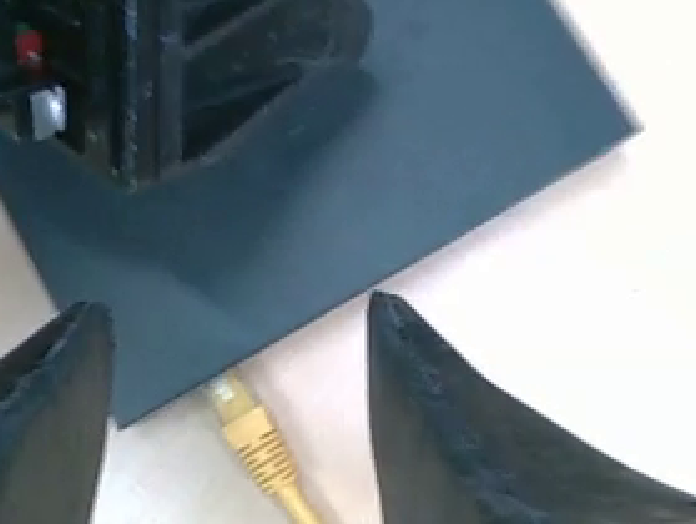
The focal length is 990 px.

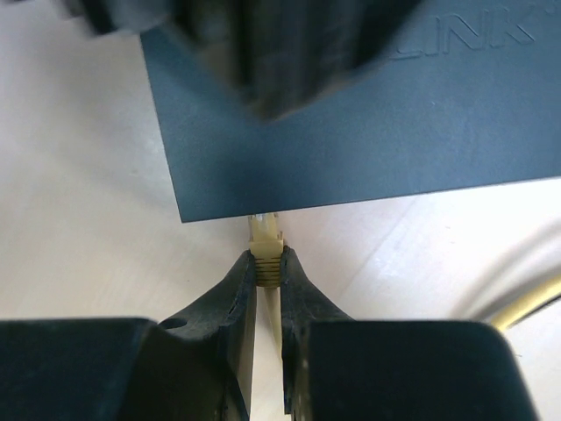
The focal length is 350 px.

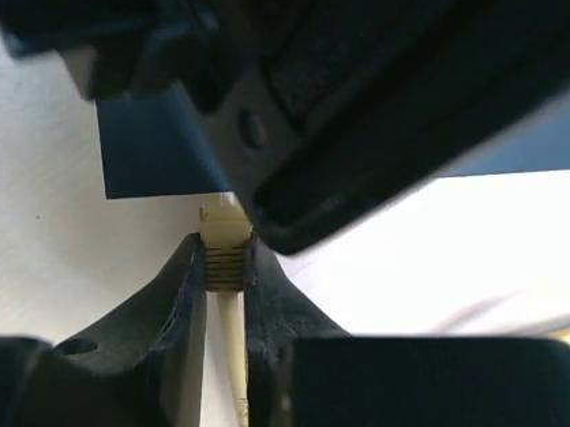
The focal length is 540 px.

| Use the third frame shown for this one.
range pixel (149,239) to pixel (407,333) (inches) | 3.8 |
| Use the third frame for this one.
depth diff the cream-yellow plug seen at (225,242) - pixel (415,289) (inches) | -2.0 |
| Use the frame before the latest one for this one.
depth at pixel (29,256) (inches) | 6.0 |
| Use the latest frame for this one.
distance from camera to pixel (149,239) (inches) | 6.0 |
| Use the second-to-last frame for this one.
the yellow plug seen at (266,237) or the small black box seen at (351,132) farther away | yellow plug |
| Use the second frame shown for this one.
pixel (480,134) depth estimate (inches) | 4.6 |
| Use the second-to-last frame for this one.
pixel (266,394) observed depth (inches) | 6.9 |
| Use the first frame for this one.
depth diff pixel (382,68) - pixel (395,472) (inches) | 6.0 |
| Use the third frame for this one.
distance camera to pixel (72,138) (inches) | 5.3 |
